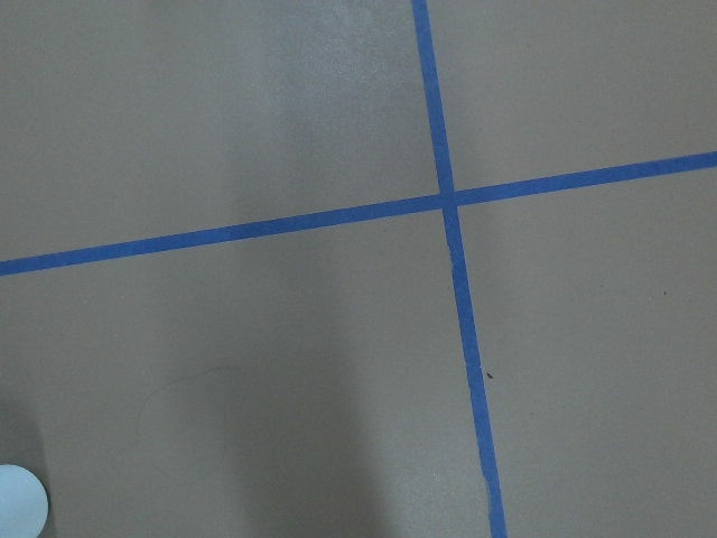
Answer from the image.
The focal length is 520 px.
How far is pixel 204,89 from where the picture was taken, in centimetres? Round it. Just the number.
Answer: 36
How far is pixel 483,272 from where the picture was taken, in centimetres? Round it. Just the number.
Answer: 34
How far is pixel 553,314 from where the picture was taken, in centimetres? Round it. Just the number.
Answer: 34
How far is pixel 233,448 from where the picture was taken, in centimetres? Round it. Just the number.
Answer: 34
How far is pixel 325,117 from where the picture was taken, in centimetres? Round it. Just the number.
Answer: 35
How far is pixel 368,298 from where the picture was taken, in centimetres? Round it. Just the number.
Answer: 35
Guess how far pixel 6,44 is from the lens. [centimetres] Round it. Just the number.
Answer: 36
